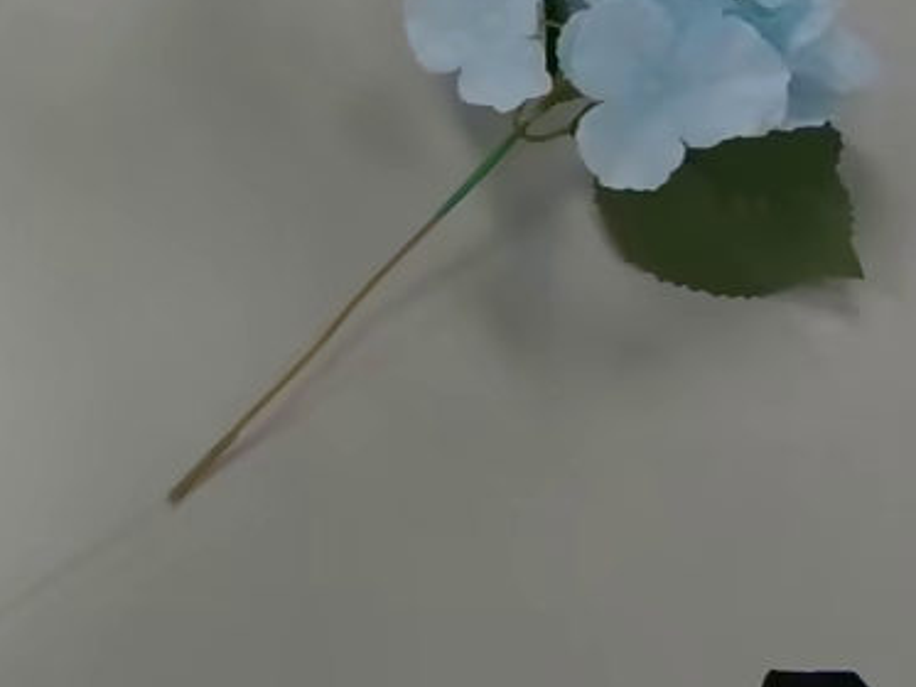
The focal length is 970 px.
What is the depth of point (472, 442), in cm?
34.7
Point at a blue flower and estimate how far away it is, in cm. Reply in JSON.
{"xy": [485, 18], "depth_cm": 31.3}
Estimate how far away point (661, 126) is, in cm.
28.9
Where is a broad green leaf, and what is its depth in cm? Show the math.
Pixel: (779, 209)
Edge pixels: (615, 243), (849, 199)
Size in the image = √((849 - 615)² + (243 - 199)²) = 238 px
Real size ≈ 8.0 cm
Depth = focal length · real size / size in the image = 970 · 8.0 / 238 = 32.6 cm
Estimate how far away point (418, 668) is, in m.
0.314
